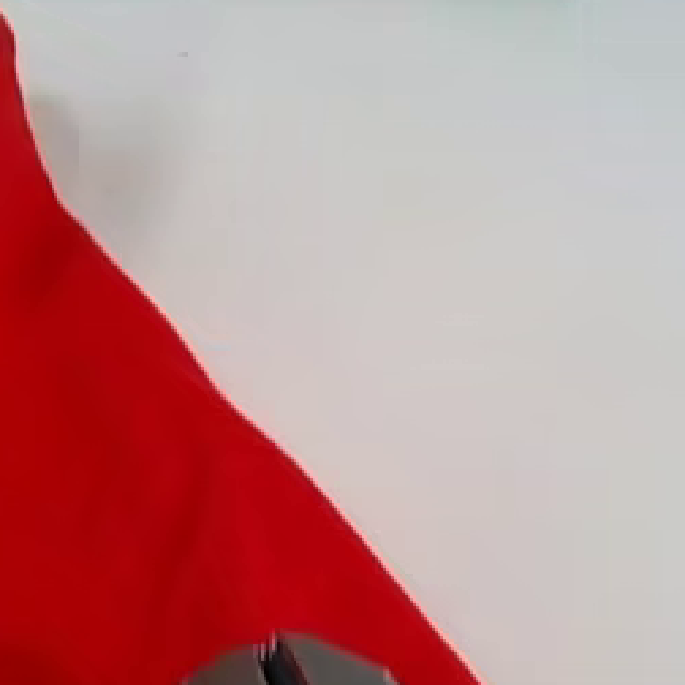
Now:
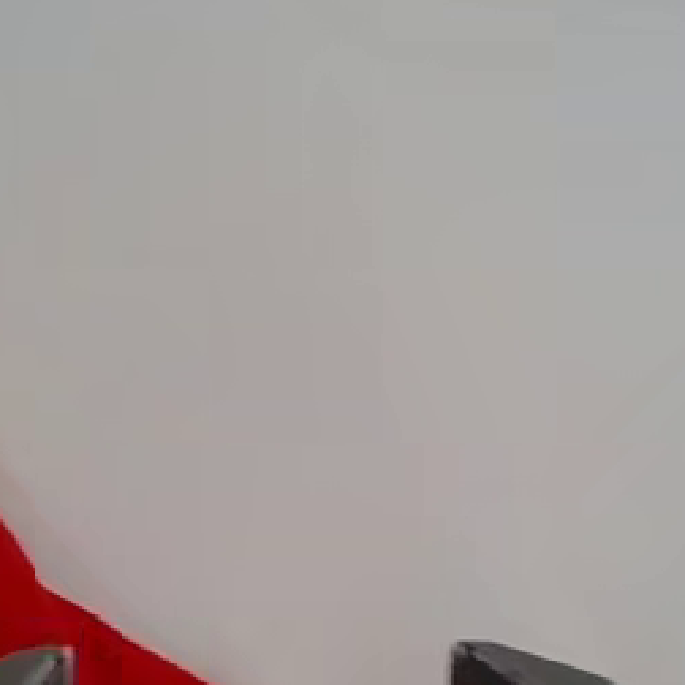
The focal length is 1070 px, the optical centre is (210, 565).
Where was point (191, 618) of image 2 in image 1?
out of view
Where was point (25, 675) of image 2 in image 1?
on the gripper
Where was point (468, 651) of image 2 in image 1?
on the gripper
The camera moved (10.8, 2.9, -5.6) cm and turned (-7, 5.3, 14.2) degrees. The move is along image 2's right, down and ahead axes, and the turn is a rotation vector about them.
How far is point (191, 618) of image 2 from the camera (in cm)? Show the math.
Same point in image 1: out of view, so can't triangulate
Estimated depth ~ 16.6 cm
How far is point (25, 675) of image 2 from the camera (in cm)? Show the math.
Same point in image 1: it moves with the camera, so can't triangulate
Estimated depth ~ 8.7 cm
